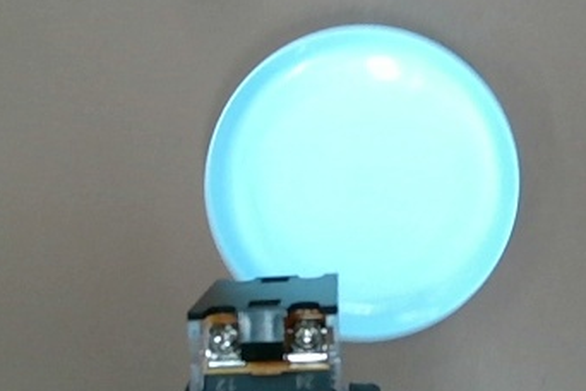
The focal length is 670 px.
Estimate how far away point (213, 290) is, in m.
0.141
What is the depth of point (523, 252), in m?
0.411
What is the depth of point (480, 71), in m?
0.401
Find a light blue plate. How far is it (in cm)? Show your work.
Position in the image: (362, 153)
Edge pixels: (230, 101), (501, 252)
Size in pixels = sqrt((501 - 230)**2 + (252 - 101)**2) = 310 px
Real size ~ 18.5 cm
Distance from the camera = focal length * real size / size in pixels = 670 * 18.5 / 310 = 40.0 cm
